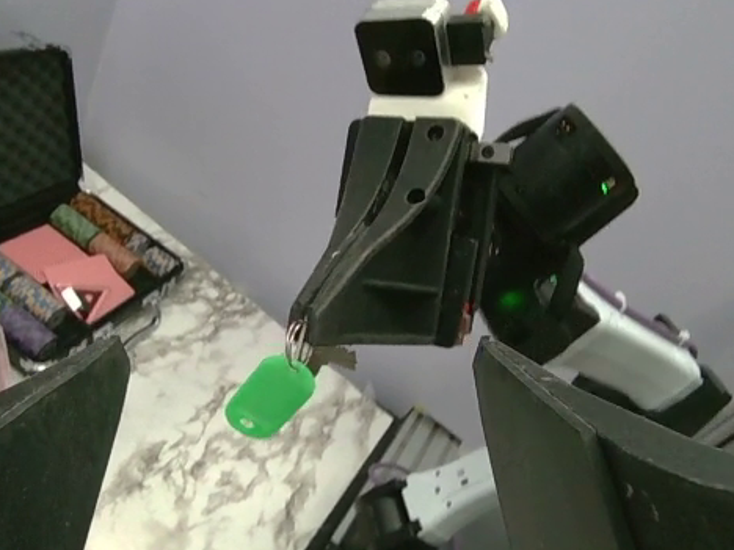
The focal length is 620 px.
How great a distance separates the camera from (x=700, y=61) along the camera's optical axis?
65.8 cm

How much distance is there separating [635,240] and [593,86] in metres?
0.188

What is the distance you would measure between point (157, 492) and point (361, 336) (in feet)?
1.755

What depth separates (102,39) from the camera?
961 mm

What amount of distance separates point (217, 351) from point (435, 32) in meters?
0.673

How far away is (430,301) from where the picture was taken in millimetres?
275

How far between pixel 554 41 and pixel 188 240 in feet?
2.140

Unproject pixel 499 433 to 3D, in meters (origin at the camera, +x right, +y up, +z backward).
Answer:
(0.028, -0.034, -0.133)

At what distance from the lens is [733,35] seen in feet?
2.097

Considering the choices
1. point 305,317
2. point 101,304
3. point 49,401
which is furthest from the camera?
point 101,304

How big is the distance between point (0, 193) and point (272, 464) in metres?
0.514

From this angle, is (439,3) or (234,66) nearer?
(439,3)

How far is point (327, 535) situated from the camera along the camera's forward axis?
2.414ft

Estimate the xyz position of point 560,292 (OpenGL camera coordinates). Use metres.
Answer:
(0.114, -0.010, -0.370)

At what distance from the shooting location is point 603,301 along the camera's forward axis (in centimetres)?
44.4

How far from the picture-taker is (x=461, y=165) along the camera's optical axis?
0.279 meters

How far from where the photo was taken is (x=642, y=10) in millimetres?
663

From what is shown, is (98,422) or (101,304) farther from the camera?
(101,304)

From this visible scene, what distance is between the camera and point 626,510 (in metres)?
0.078

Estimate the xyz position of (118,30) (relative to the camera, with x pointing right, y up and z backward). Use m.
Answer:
(-0.396, 0.390, -0.950)

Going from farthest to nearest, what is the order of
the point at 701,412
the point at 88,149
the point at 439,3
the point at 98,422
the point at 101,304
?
the point at 88,149
the point at 101,304
the point at 701,412
the point at 439,3
the point at 98,422

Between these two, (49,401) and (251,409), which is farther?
(251,409)

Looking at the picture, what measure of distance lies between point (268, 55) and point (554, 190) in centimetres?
63.0
